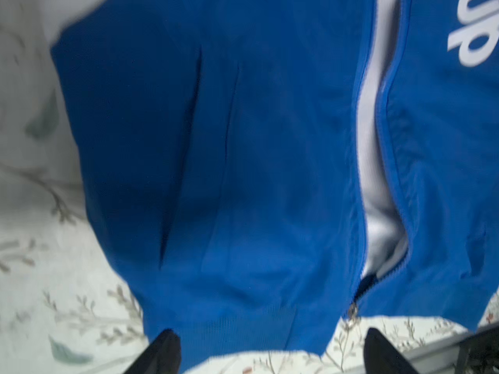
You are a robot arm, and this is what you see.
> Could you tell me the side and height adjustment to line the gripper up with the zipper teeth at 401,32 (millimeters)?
94 mm right and 99 mm up to line up with the zipper teeth at 401,32.
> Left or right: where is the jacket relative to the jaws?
Confirmed: left.
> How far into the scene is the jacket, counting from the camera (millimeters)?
It's 137 mm away.
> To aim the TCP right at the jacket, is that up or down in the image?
Looks like up.
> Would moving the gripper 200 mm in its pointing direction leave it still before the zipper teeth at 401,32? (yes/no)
No.
